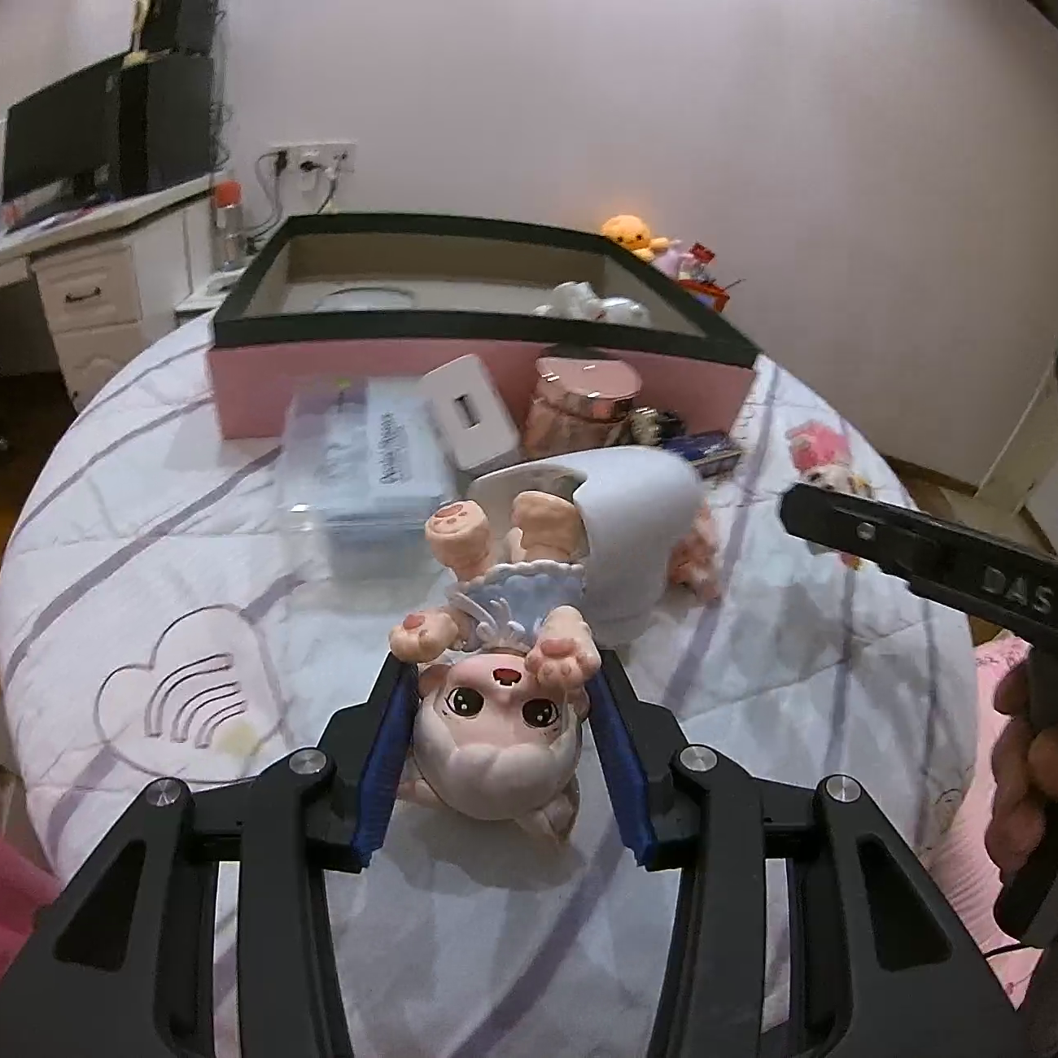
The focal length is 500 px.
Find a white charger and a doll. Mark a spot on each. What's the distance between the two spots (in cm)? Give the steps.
White charger: pixel (478, 435), depth ~ 17.7 cm
Doll: pixel (497, 725), depth ~ 9.9 cm
Offset in the image plane ~ 7.6 cm
Depth offset = 17.7 - 9.9 = 7.8 cm
Distance = sqrt(offset in the image plane**2 + depth offset**2) = sqrt(7.6**2 + 7.8**2) = 10.9 cm
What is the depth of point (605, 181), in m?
1.116
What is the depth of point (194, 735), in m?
0.115
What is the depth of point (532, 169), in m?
1.091
